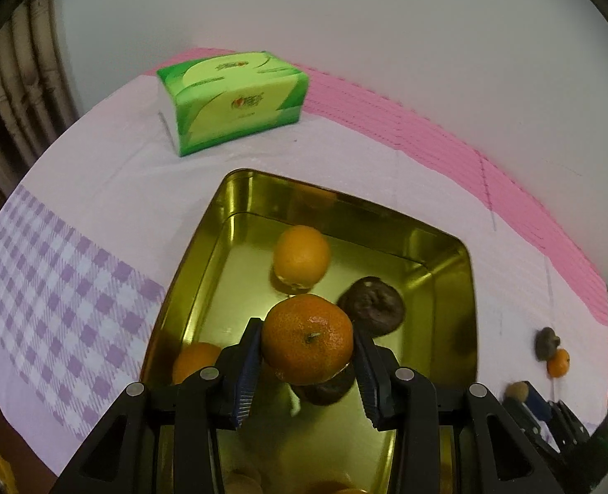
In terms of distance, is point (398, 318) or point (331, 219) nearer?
point (398, 318)

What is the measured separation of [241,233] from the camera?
0.195 meters

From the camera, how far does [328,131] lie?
287 mm

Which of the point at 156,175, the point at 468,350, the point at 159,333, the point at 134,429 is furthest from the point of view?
the point at 156,175

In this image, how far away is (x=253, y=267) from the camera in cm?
18.5

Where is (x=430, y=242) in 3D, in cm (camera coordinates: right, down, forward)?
(10.2, -0.4, 18.8)

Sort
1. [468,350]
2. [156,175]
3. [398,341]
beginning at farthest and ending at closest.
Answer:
1. [156,175]
2. [398,341]
3. [468,350]

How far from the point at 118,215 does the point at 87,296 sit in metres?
0.076

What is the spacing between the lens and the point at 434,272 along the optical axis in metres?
0.208

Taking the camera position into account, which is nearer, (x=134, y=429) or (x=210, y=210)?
(x=134, y=429)

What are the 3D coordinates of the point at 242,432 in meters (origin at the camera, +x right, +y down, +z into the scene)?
(-0.040, 0.119, 0.129)

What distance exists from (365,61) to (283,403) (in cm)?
46.7

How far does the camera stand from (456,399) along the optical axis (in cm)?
6.1

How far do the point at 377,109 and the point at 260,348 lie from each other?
1.248ft

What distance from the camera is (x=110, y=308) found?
0.476ft

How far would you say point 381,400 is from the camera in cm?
6.5

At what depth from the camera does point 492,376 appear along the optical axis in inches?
7.00

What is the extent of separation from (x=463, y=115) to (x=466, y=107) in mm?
17

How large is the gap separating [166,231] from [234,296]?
3.11 inches

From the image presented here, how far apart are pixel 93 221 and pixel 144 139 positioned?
0.112 metres

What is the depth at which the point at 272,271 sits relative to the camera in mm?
187

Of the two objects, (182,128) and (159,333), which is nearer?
(159,333)

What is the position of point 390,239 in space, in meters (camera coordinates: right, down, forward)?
(0.070, -0.006, 0.199)
